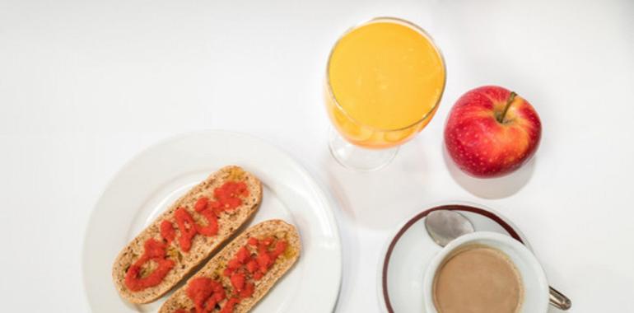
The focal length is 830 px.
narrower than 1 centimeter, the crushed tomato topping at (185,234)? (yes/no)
no
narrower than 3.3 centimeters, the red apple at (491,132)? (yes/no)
no
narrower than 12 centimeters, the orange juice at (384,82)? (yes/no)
yes
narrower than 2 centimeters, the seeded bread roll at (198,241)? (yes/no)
no
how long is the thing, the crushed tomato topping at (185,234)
12.5 centimeters
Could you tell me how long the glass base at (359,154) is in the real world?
5.4 centimeters
